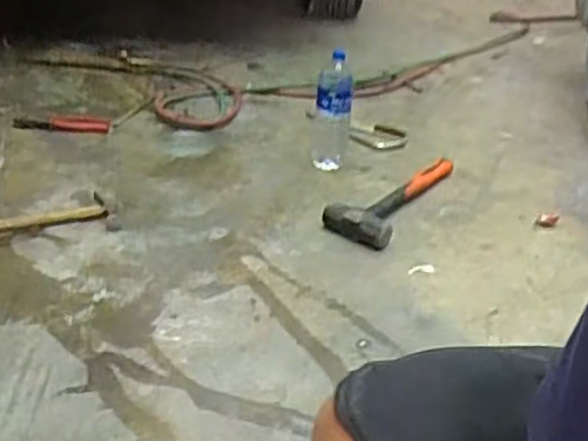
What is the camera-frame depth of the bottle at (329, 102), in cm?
152.8
